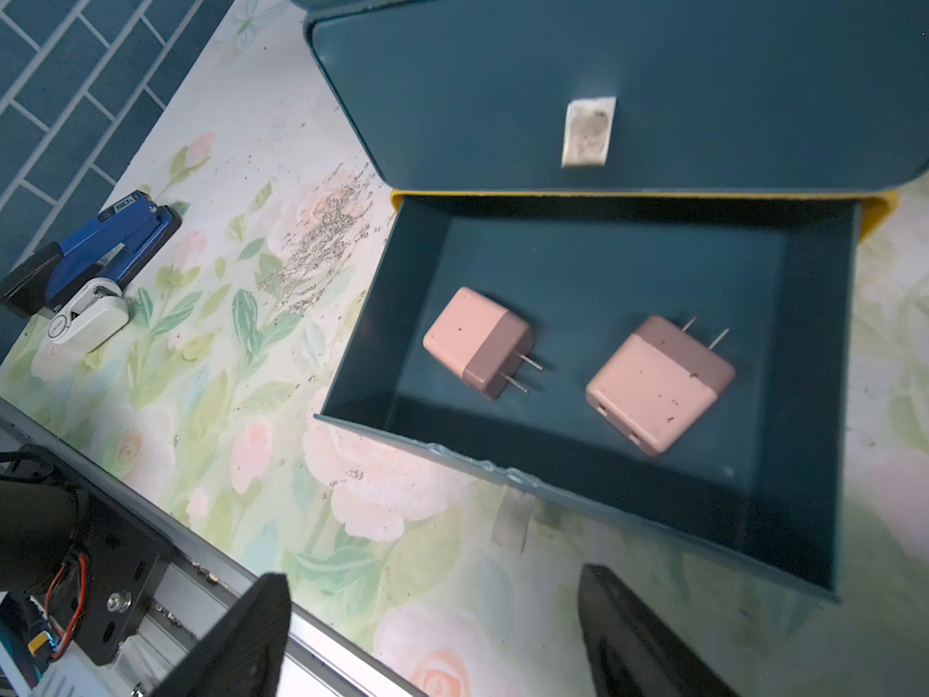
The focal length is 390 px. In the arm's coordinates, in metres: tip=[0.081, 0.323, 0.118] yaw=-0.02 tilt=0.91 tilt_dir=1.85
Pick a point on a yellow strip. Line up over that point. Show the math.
Yellow strip: pixel (880, 204)
Where the gripper would land: (503, 558)
Gap right in the picture ≈ 0.142 m
Gap up in the picture ≈ 0.105 m
Picture right, in the arm's axes = (cos(yaw), sin(yaw)) = (cos(-0.02), sin(-0.02)) = (1.000, -0.020)
Picture up, in the arm's axes = (-sin(yaw), cos(yaw)) = (0.020, 1.000)
Move = gap right × picture right + gap up × picture up = 0.142 × (1.000, -0.020) + 0.105 × (0.020, 1.000) = (0.144, 0.102) m
Target = tip + move = (0.081, 0.323) + (0.144, 0.102) = (0.225, 0.425) m
Length of the move = √(0.144² + 0.102²) = 0.176 m
Already lined up (within 0.02 m)? 0.176 ≥ 0.02, so no
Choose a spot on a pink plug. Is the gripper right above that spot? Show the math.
Pink plug: pixel (482, 342)
Where the gripper would land: (503, 558)
Gap right in the picture ≈ 0.001 m
Gap up in the picture ≈ 0.094 m
Picture right, in the arm's axes = (cos(yaw), sin(yaw)) = (cos(-0.02), sin(-0.02)) = (1.000, -0.020)
Picture up, in the arm's axes = (-sin(yaw), cos(yaw)) = (0.020, 1.000)
Move = gap right × picture right + gap up × picture up = 0.001 × (1.000, -0.020) + 0.094 × (0.020, 1.000) = (0.003, 0.094) m
Target = tip + move = (0.081, 0.323) + (0.003, 0.094) = (0.084, 0.417) m
Length of the move = √(0.003² + 0.094²) = 0.094 m
Lined up (within 0.02 m)? 0.094 ≥ 0.02, so no
